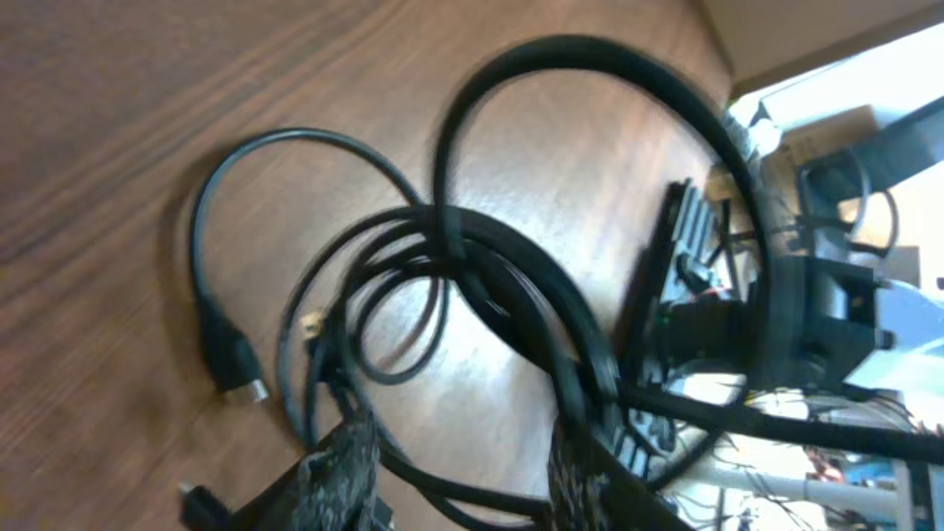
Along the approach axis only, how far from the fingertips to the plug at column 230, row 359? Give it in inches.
4.1 inches
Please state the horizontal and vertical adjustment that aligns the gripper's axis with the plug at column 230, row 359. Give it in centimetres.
left by 10.9 centimetres / down by 6.0 centimetres
